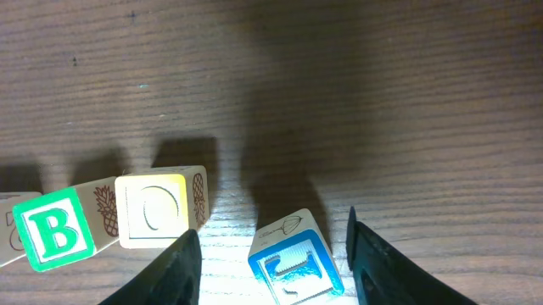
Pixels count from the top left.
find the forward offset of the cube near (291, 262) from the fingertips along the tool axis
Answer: Approximately 0.3 in.
